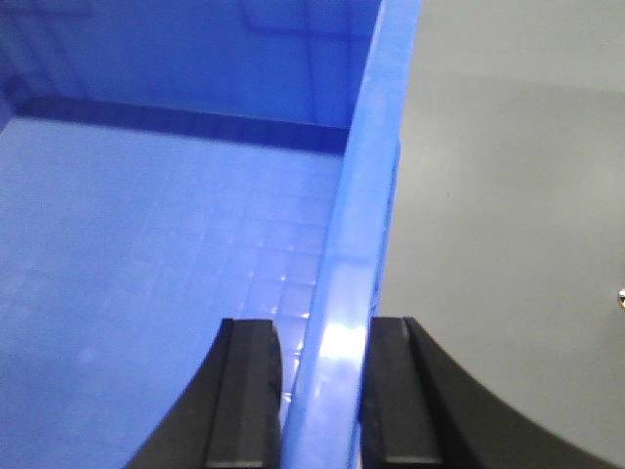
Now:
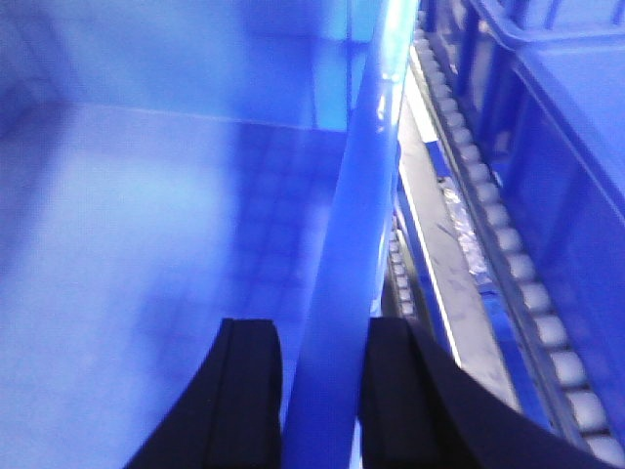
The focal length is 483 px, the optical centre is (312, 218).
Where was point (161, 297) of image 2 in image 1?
[43, 176]
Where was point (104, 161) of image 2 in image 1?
out of view
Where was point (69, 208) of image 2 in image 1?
out of view
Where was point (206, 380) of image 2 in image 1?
on the gripper
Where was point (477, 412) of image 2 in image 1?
on the gripper
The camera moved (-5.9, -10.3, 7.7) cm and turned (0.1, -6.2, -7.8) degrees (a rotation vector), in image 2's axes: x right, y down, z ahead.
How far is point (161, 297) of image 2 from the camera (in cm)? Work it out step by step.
Match in image 1: (43, 176)
Lens distortion: small
Without the rotation = (43, 176) rotated by (-0.1, 6.2, 7.8) degrees = (115, 148)
Shift in y = 148 - 297 = -149 px
Pixels from centre = 148 - 218 = -70 px
Depth = (focal length * move down - pixels from centre * move ahead) / shift = (483 * (-10.3) - (-70) * 7.7) / (-149) = (-4974.9 - (-539)) / (-149) = -4435.9 / (-149) = 29.8 cm
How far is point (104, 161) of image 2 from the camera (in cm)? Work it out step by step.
Match in image 1: out of view, so can't triangulate
Estimated depth ~ 36.2 cm
